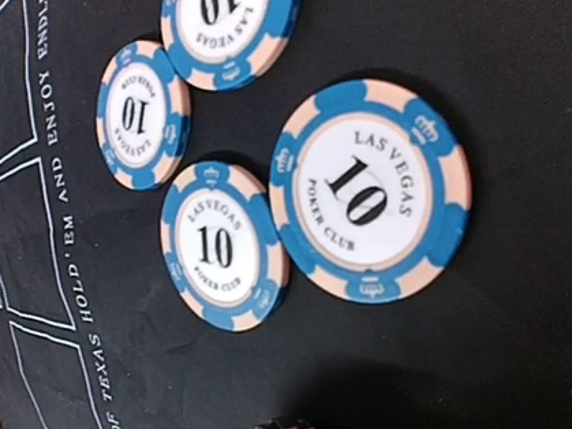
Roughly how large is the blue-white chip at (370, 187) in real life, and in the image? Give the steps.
Actual size ≈ 3.9 cm
Endpoints: (370, 79), (370, 302)
Apparent size = 302 - 79 = 223 px
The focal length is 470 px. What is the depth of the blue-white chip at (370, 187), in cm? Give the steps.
Depth = focal length × actual size / apparent size = 470 × 3.9 / 223 = 8.2 cm
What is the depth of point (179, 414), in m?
0.138
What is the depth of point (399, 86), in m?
0.071
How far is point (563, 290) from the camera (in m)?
0.065
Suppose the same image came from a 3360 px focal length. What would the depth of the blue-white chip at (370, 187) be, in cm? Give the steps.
Depth = focal length × actual size / apparent size = 3360 × 3.9 / 223 = 58.8 cm
